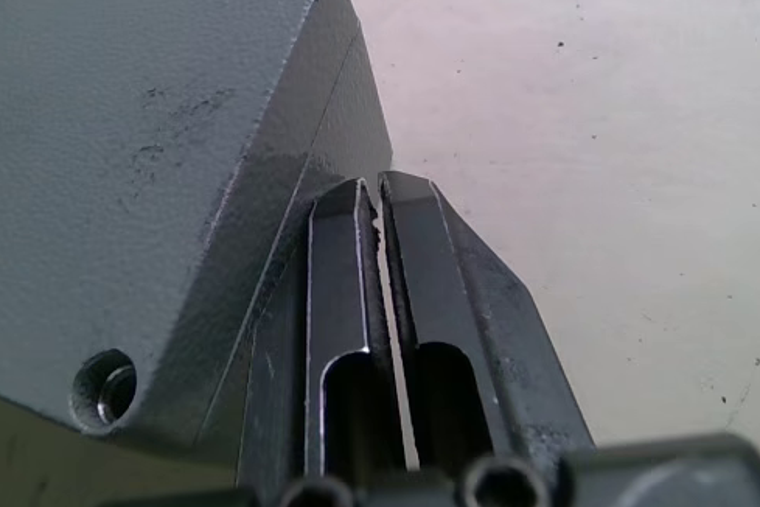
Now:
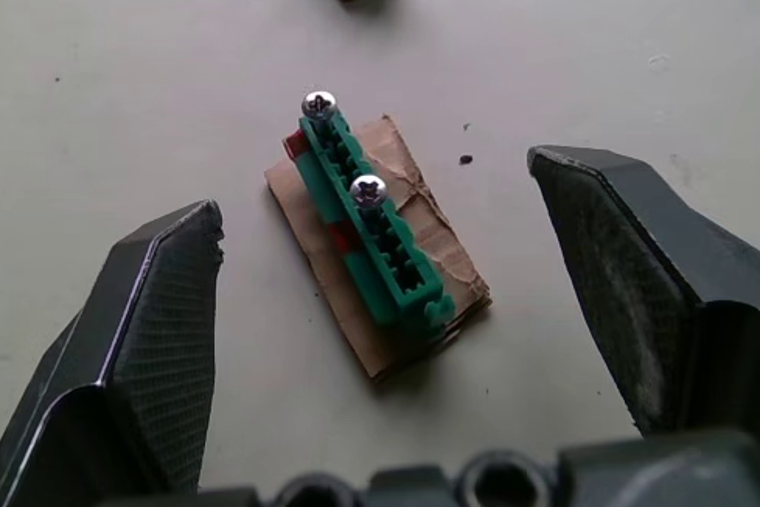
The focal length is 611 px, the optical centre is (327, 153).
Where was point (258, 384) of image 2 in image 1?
out of view
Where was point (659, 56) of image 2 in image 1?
out of view
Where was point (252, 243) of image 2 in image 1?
out of view
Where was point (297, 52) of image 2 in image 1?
out of view
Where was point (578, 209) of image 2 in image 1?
on the gripper
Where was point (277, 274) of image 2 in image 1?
out of view
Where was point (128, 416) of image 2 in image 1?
on the gripper
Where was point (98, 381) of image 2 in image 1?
on the gripper
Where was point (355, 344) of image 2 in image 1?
out of view
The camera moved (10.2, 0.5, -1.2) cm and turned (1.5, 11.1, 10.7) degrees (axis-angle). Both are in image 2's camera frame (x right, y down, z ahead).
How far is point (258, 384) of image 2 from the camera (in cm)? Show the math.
Match in image 1: out of view, so can't triangulate
Estimated depth ≈ 10.5 cm
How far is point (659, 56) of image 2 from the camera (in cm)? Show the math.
Match in image 1: out of view, so can't triangulate
Estimated depth ≈ 13.1 cm
